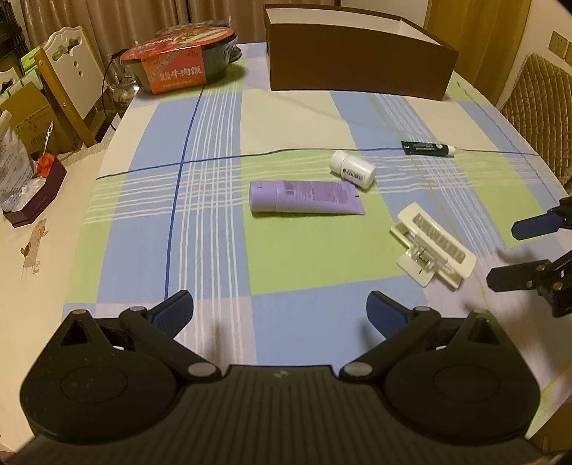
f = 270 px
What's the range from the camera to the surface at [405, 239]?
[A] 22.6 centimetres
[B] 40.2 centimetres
A

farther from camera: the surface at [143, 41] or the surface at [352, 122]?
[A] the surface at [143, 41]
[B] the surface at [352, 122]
A

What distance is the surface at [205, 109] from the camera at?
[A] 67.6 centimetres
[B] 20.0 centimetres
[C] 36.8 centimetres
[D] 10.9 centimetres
C

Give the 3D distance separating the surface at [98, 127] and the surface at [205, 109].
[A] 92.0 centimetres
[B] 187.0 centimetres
A

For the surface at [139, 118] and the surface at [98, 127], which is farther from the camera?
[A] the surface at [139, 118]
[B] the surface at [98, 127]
B

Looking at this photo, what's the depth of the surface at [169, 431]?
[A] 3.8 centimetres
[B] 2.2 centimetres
A

